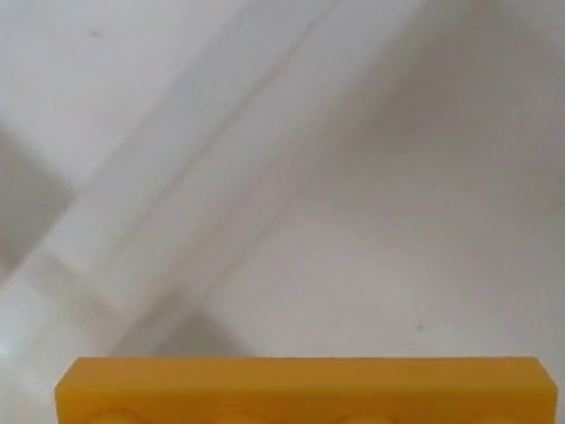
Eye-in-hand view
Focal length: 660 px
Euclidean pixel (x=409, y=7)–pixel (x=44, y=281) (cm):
7
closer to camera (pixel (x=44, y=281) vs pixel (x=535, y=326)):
pixel (x=44, y=281)
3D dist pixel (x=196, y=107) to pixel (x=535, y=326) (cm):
12
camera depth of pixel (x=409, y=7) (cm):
11
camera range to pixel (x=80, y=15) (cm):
19
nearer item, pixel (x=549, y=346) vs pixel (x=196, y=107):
pixel (x=196, y=107)
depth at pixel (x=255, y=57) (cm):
11
